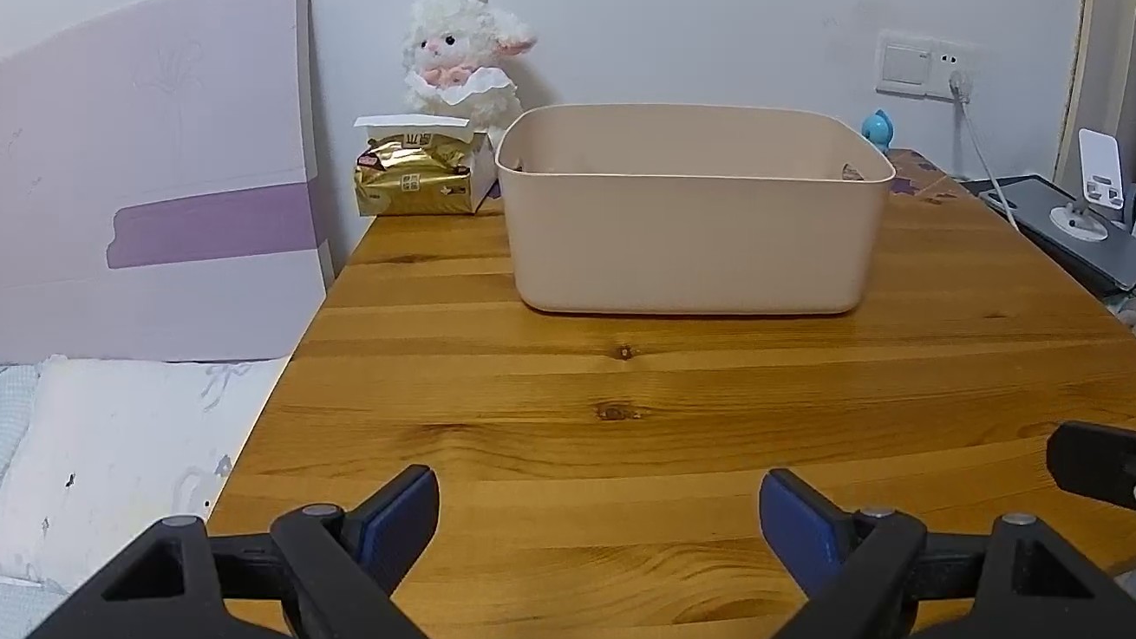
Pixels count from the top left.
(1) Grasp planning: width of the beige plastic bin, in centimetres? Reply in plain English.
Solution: The physical width of the beige plastic bin comes out to 27.0cm.
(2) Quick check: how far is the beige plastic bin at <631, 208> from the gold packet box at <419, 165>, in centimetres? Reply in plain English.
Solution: The distance separating the beige plastic bin at <631, 208> and the gold packet box at <419, 165> is roughly 32.9cm.
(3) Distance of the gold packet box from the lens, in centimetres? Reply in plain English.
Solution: In camera coordinates, the gold packet box has a depth of 66.0cm.
